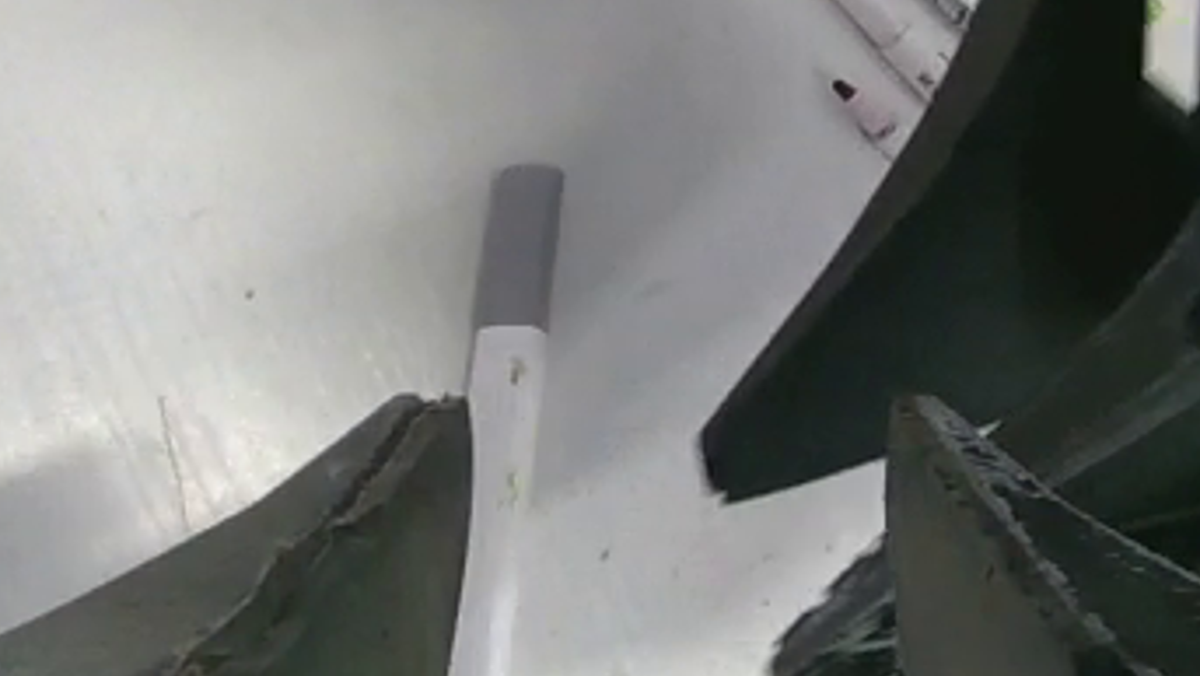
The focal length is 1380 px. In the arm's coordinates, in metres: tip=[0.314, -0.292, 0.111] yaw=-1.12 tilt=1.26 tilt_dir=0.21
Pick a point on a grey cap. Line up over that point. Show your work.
Grey cap: pixel (526, 194)
Spot straight below the gripper: (335, 509)
Error right in the image ≈ 0.031 m
Error up in the image ≈ 0.059 m
Image right, in the arm's axes = (cos(yaw), sin(yaw)) = (cos(-1.12), sin(-1.12)) = (0.436, -0.900)
Image up, in the arm's axes = (-sin(yaw), cos(yaw)) = (0.900, 0.436)
Move = error right × image right + error up × image up = 0.031 × (0.436, -0.900) + 0.059 × (0.900, 0.436) = (0.067, -0.002) m
New position = tip + move = (0.314, -0.292) + (0.067, -0.002) = (0.381, -0.294) m
Distance to move = √(0.067² + (-0.002)²) = 0.067 m
Lined up before moving (within 0.02 m)? 0.067 ≥ 0.02, so no
